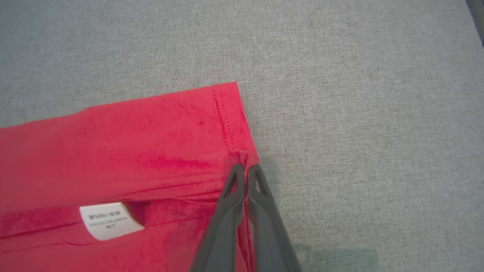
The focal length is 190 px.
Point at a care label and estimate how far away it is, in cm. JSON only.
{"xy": [110, 222], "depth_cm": 10.1}
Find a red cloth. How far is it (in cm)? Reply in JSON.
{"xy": [168, 127], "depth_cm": 12.5}
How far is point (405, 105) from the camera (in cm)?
13.2
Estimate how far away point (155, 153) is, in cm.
11.8
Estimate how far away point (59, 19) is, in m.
0.159
